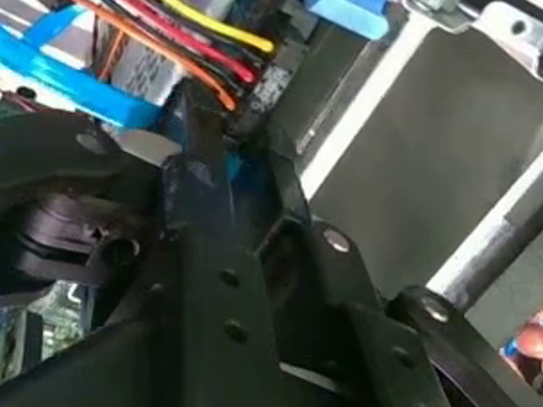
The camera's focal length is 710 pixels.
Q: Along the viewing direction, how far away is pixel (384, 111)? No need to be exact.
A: 26cm.
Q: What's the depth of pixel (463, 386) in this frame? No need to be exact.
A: 11cm.
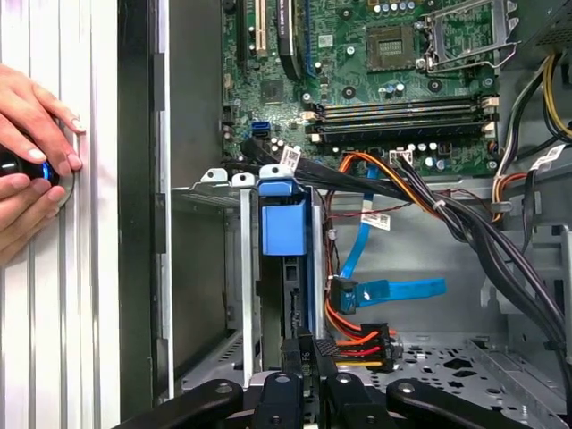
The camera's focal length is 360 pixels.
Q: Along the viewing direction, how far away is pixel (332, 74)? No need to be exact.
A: 33cm.
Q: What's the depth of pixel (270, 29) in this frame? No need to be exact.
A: 33cm.
